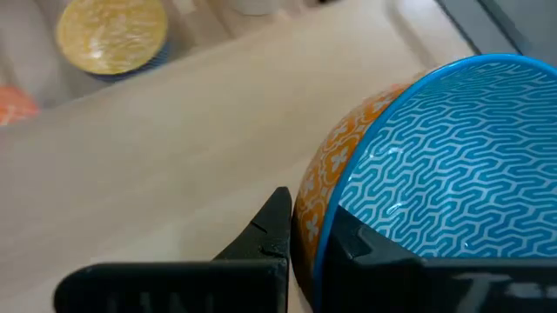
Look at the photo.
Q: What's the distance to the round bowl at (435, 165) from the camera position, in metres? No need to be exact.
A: 0.13m
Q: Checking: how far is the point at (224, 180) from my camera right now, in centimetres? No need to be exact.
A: 19cm
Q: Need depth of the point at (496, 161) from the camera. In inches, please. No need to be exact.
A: 5in
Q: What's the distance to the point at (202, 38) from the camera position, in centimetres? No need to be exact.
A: 38cm
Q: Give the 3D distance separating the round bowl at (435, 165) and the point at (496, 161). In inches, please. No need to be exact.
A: 1in
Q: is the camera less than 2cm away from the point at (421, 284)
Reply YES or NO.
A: NO
